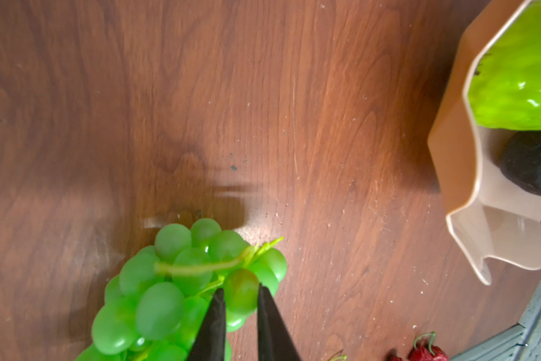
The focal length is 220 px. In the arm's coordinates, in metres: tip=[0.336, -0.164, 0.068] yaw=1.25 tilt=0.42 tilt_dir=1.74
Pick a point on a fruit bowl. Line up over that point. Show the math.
Fruit bowl: pixel (494, 215)
Where the gripper would land: (240, 299)
Offset right in the picture ≈ 0.267 m
Offset up in the picture ≈ -0.021 m, after correcting for the viewing angle (in raw pixels, the point is above the landing spot)
Picture right, in the arm's axes = (cos(yaw), sin(yaw)) = (cos(1.25), sin(1.25)) = (0.315, 0.949)
Picture up, in the arm's axes = (-sin(yaw), cos(yaw)) = (-0.949, 0.315)
Move = offset right × picture right + offset up × picture up = 0.267 × (0.315, 0.949) + (-0.021) × (-0.949, 0.315) = (0.104, 0.247) m
Goal = tip + move = (0.336, -0.164) + (0.104, 0.247) = (0.440, 0.083) m
Length of the move = √(0.104² + 0.247²) = 0.268 m
Already lined up (within 0.02 m)? 0.268 ≥ 0.02, so no
